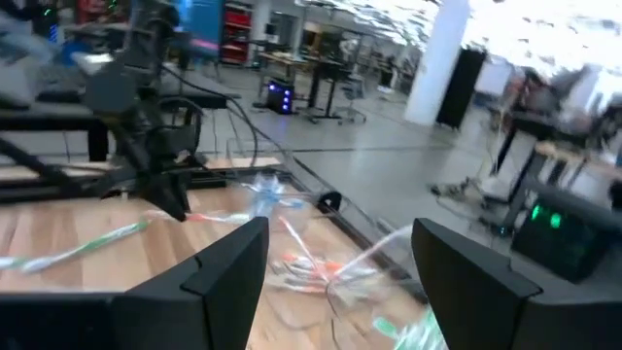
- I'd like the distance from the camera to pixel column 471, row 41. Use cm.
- 492.4cm.
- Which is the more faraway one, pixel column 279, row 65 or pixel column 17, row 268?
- Pixel column 279, row 65.
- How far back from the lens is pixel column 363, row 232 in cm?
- 71.7cm.
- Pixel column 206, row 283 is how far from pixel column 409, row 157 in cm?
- 473.6cm.
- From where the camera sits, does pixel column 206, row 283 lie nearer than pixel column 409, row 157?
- Yes.
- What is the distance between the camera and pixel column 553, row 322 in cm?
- 5.1cm.
